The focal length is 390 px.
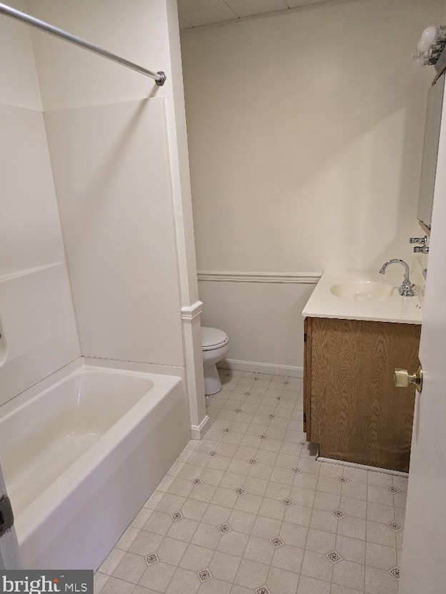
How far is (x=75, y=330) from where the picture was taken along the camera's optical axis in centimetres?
238

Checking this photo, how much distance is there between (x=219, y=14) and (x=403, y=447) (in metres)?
2.71

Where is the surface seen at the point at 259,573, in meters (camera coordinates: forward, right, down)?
(1.51, 0.14, 1.07)

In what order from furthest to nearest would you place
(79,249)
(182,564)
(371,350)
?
(79,249)
(371,350)
(182,564)

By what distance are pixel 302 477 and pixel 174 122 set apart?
190cm

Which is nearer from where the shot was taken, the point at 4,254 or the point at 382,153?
the point at 4,254

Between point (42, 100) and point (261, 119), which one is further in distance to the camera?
point (261, 119)

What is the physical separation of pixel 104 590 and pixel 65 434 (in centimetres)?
91

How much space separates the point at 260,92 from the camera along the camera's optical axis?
2578 millimetres

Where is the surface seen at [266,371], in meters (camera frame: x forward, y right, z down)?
(3.12, 0.35, 0.60)

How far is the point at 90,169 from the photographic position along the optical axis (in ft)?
6.84

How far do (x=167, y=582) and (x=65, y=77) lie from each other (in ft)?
7.80

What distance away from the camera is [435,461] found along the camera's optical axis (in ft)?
2.57

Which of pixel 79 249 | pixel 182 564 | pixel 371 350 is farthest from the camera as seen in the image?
pixel 79 249

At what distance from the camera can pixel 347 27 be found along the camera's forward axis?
2.30 m

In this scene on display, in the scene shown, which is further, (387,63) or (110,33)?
(387,63)

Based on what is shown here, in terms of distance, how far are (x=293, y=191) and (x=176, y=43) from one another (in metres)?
1.17

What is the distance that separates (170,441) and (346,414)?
0.94m

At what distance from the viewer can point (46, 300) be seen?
216 cm

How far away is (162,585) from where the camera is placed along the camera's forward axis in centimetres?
147

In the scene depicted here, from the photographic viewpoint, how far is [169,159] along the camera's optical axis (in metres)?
1.95

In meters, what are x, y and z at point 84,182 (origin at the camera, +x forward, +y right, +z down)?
(2.12, -0.75, -0.62)

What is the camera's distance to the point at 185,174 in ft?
6.74
